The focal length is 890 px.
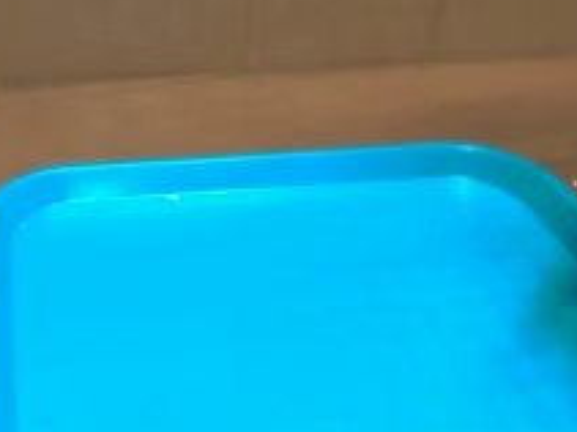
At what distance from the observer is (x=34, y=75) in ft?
1.956

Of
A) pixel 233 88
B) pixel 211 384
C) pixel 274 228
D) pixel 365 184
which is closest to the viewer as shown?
pixel 211 384

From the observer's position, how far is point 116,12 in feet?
1.940

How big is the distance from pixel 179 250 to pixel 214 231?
0.025 metres

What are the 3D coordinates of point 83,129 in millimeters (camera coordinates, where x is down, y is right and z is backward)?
(-54, -129, -543)

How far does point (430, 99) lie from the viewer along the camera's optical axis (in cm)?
62.4

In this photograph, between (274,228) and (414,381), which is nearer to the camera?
(414,381)

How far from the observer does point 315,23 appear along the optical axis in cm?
64.2

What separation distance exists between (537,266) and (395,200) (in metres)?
0.082

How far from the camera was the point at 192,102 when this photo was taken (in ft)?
1.932

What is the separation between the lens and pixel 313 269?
1.422ft

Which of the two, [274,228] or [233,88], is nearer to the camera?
[274,228]

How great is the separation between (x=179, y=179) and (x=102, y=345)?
136mm

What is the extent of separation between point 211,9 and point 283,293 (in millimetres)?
271

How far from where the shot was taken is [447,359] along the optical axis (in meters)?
0.387

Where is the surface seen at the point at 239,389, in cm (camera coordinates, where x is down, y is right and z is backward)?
(6.9, -2.1, -35.6)

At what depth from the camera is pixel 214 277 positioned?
0.418m

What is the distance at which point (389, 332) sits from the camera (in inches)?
15.69

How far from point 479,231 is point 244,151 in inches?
5.72

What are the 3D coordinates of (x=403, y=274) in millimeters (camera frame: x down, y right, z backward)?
(27, 52, -437)

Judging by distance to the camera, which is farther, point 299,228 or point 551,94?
point 551,94

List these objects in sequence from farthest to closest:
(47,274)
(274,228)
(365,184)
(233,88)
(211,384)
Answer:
(233,88), (365,184), (274,228), (47,274), (211,384)

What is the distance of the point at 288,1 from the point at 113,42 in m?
0.126
